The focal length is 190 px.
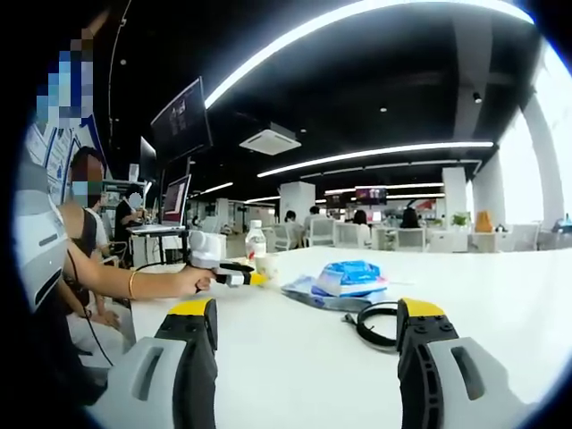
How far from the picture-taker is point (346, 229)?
3.05m

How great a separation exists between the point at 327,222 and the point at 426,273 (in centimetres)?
287.9

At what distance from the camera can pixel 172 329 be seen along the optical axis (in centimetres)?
6.2

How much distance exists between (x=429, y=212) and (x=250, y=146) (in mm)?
5201

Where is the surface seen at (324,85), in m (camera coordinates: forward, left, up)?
(2.241, -0.282, 1.900)

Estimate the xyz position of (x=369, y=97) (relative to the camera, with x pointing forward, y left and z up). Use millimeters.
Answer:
(2423, -1006, 1874)

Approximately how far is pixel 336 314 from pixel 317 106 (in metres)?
3.22

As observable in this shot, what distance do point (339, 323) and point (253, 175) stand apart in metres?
5.63

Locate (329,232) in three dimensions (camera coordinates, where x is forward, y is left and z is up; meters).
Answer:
(3.422, -0.438, -0.275)

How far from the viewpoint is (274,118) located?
3169 millimetres

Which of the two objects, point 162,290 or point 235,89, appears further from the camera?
point 235,89

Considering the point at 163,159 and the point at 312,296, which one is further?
the point at 163,159

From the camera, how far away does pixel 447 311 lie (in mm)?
258

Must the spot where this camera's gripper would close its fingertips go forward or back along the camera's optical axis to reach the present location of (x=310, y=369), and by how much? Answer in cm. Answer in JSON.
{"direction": "forward", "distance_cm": 4.4}

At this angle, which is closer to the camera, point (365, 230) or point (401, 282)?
point (401, 282)

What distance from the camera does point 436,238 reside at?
2.56 meters

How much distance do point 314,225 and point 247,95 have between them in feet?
8.21

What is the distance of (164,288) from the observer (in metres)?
0.28

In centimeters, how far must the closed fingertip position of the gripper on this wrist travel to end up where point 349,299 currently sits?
23.9

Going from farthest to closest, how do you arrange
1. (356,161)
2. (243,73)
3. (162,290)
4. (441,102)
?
(356,161)
(441,102)
(243,73)
(162,290)

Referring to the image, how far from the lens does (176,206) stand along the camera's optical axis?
777 mm

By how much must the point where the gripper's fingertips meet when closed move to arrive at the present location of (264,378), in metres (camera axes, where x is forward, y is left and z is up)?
(0.024, 0.057, -0.124)

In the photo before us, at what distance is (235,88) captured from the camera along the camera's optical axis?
2206 millimetres

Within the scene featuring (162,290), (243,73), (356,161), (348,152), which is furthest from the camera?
(356,161)

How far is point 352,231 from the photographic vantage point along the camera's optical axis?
293.7 centimetres

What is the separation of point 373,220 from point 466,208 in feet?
11.62

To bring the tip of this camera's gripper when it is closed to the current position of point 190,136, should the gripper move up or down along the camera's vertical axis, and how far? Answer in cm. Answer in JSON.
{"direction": "up", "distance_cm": 44.9}
